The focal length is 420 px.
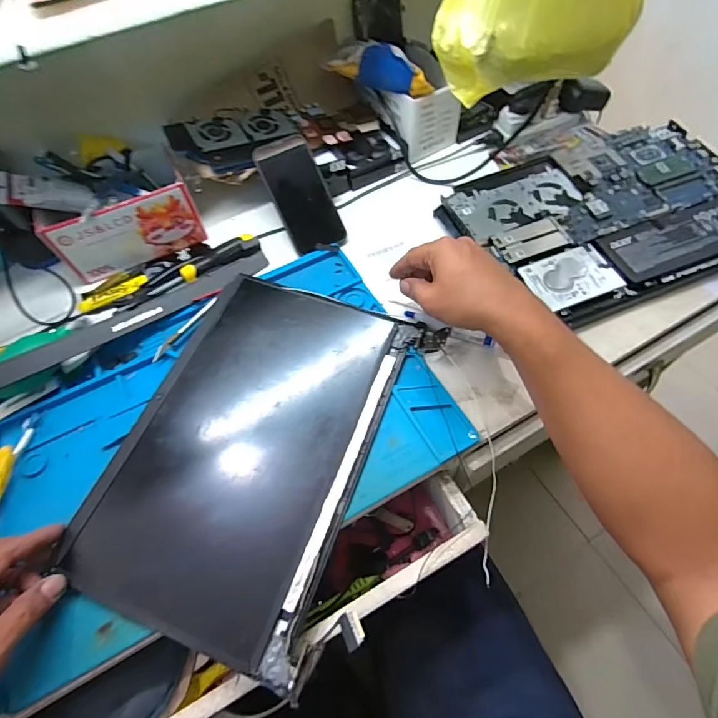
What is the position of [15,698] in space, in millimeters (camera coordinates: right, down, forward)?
(-277, 275, 340)

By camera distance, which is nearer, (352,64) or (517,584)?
(352,64)

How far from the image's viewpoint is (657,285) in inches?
19.01

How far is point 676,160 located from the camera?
22.58 inches

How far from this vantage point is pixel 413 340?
47.3 centimetres

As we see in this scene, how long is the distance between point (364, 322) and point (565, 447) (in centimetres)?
24.3

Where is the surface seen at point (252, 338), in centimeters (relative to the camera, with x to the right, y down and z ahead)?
(-12.2, -2.4, 48.5)

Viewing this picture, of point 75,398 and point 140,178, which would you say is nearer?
point 75,398

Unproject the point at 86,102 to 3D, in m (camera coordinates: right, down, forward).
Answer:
(-0.356, -0.335, 0.551)

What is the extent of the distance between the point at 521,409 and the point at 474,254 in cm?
16.8

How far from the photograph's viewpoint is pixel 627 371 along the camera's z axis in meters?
0.477

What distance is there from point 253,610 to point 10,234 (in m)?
0.552

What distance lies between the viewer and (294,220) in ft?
1.821

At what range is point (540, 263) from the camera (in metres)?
0.500

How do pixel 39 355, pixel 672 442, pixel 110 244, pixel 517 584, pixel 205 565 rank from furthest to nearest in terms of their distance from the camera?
pixel 517 584, pixel 110 244, pixel 39 355, pixel 205 565, pixel 672 442

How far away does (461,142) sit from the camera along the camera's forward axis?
0.676m

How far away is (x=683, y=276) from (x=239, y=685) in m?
0.616

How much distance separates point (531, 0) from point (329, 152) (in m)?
0.325

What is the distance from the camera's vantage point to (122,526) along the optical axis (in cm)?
39.3

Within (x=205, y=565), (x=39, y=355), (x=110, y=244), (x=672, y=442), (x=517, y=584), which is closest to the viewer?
(x=672, y=442)

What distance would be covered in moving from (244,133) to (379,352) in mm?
367

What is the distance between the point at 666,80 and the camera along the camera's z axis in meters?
1.760

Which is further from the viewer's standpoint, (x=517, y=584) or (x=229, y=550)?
(x=517, y=584)
